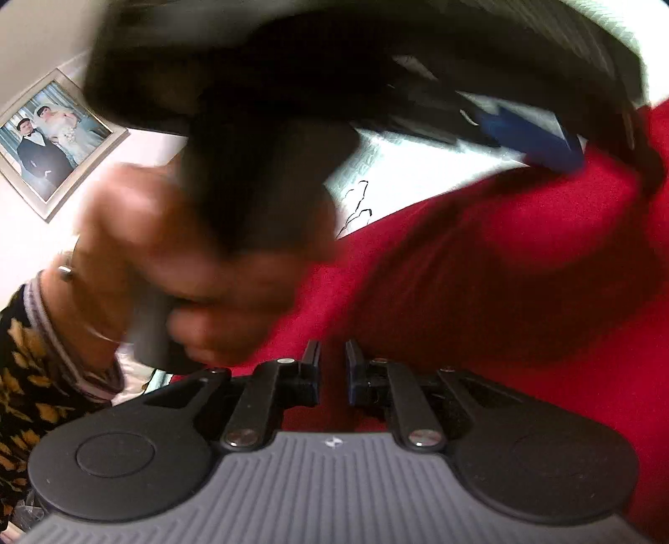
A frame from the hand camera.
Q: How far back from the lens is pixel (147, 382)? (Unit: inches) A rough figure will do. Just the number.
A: 29
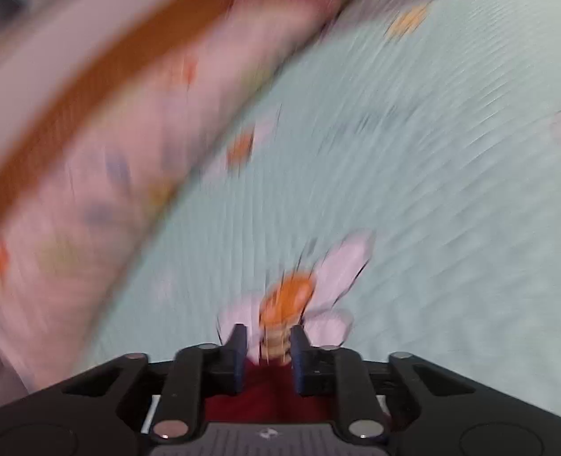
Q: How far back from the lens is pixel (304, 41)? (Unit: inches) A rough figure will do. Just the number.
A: 32
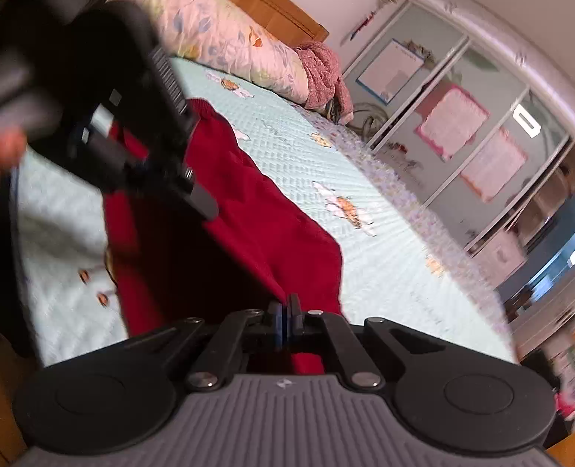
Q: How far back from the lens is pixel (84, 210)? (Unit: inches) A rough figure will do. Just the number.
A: 8
